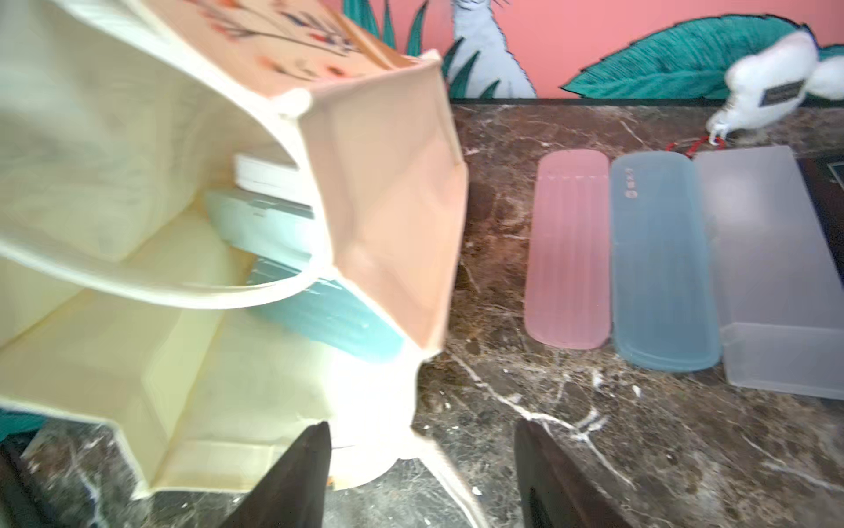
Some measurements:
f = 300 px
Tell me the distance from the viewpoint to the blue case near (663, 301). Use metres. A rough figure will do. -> 0.26 metres
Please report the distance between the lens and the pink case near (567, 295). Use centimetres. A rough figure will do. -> 29 centimetres
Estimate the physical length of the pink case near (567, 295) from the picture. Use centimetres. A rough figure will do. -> 22 centimetres
